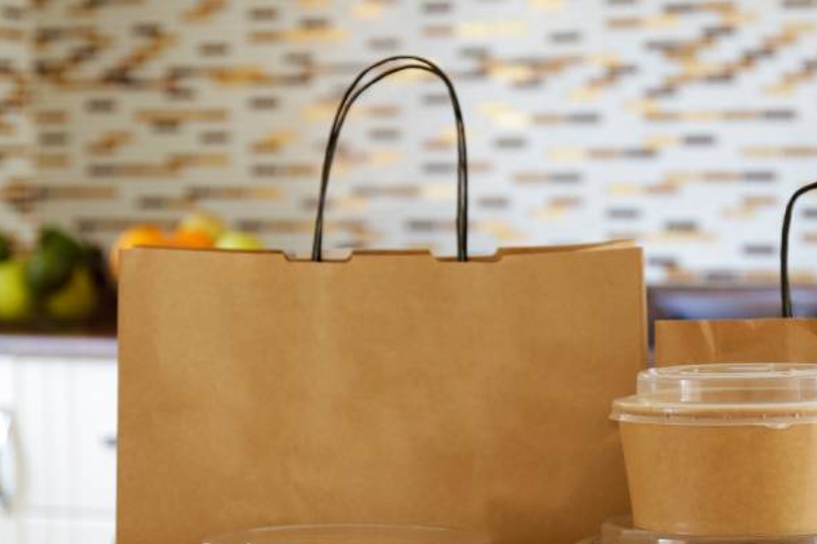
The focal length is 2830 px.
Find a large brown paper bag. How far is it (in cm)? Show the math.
Position in the image: (361, 428)
Edge pixels: (117, 516), (645, 324)
Span in pixels = sqrt((645 - 117)**2 + (516 - 324)**2) = 562 px
Actual span ~ 26.5 cm
Depth = focal length * actual span / span in pixels = 2830 * 26.5 / 562 = 133.4 cm
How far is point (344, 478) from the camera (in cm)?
133.5
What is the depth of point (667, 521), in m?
1.237
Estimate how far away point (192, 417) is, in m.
1.336
